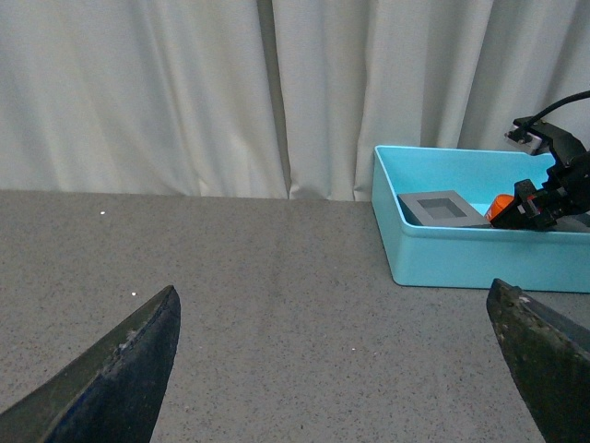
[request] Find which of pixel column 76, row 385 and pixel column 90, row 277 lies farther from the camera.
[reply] pixel column 90, row 277
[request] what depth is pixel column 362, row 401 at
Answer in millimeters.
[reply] 354
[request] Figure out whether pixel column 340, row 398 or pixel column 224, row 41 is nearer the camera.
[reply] pixel column 340, row 398
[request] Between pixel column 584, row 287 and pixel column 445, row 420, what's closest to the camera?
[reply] pixel column 445, row 420
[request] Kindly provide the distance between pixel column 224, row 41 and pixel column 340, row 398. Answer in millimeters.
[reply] 493
